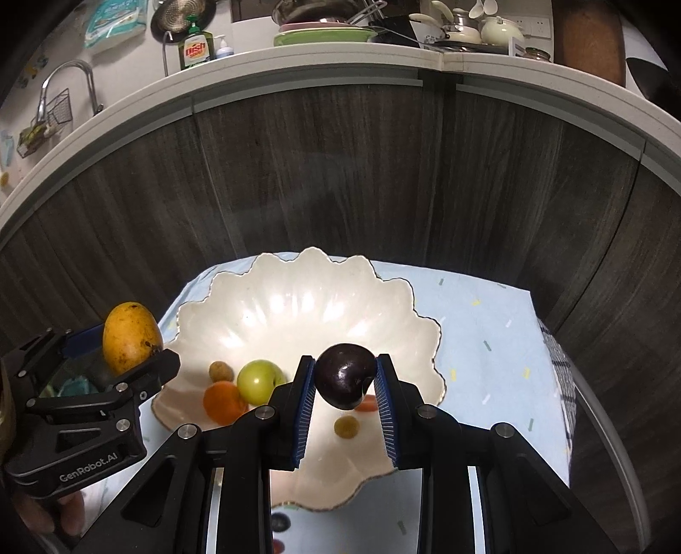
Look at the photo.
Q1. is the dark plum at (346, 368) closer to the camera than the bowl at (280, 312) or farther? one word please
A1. closer

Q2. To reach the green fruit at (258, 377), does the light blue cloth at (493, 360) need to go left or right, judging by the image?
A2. left

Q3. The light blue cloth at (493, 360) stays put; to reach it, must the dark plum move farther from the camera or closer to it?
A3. farther

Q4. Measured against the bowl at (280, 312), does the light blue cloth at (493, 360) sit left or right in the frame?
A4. right

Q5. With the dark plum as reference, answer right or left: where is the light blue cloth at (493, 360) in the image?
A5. right

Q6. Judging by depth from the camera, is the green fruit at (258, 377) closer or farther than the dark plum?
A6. farther

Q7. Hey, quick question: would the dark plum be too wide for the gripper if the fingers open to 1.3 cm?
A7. yes

